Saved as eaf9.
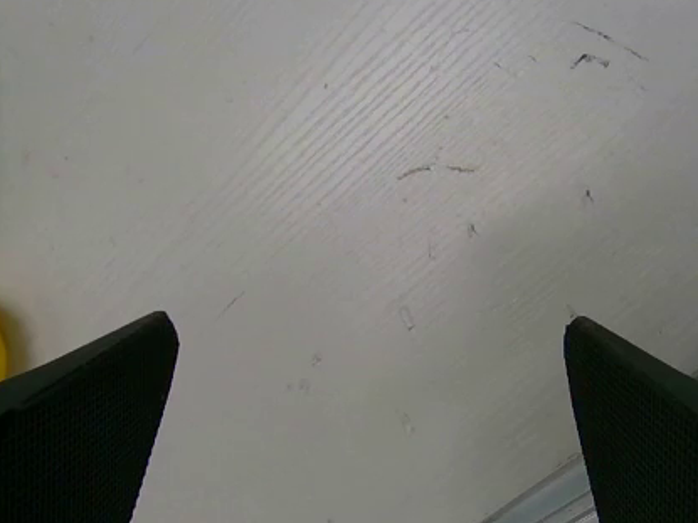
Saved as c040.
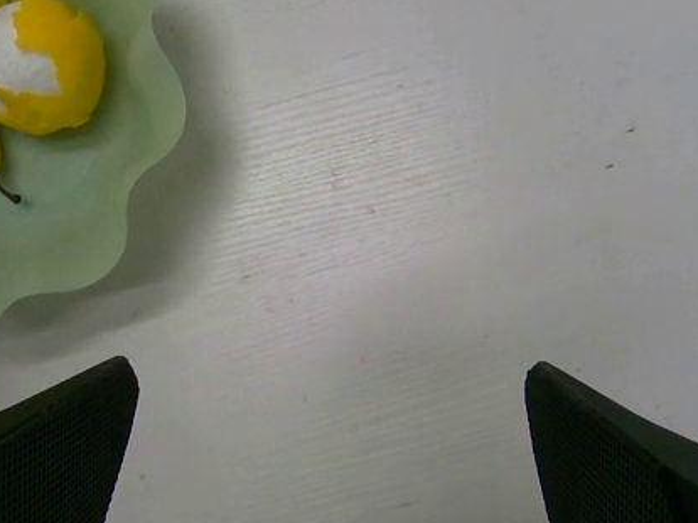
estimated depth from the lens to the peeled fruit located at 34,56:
320 millimetres
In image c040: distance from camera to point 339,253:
357 millimetres
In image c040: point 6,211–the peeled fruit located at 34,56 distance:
97 millimetres
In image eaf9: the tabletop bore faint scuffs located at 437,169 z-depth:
289 millimetres
